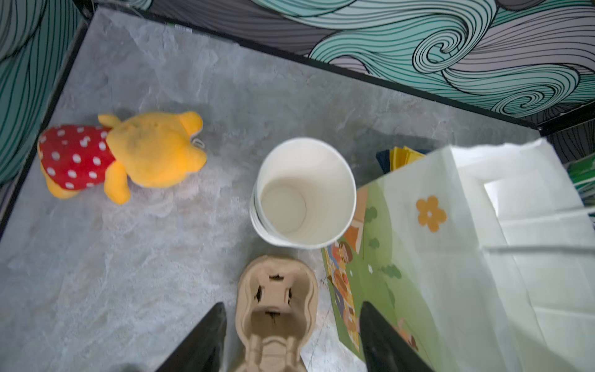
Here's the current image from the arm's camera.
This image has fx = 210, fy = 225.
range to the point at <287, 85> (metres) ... 0.443
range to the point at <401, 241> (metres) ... 0.192
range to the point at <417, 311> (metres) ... 0.185
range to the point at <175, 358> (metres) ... 0.062
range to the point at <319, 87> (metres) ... 0.462
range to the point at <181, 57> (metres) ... 0.402
